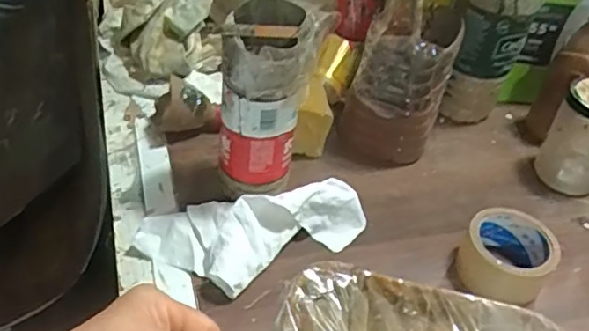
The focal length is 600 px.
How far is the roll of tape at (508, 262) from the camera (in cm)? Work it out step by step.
Edge pixels: (463, 237), (549, 276)
Physical span: about 10.5 cm
Span in the image = sqrt((549 - 463)^2 + (276 - 237)^2) = 94 px
Distance from the camera = focal length * physical span / span in the image = 600 * 10.5 / 94 = 67.0 cm
